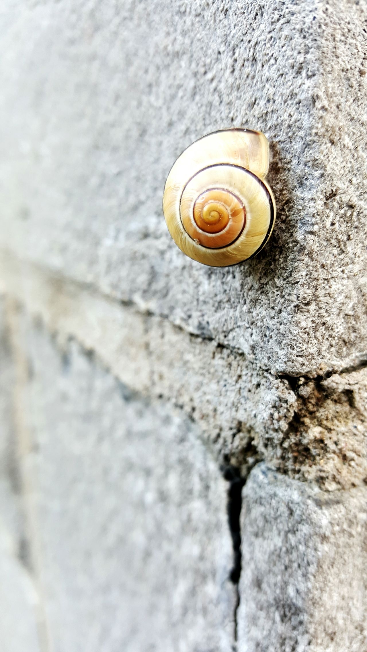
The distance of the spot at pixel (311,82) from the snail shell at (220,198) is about 2.2 cm.
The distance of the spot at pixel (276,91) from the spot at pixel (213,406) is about 5.8 cm.
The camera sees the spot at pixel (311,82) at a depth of 7.3 cm.
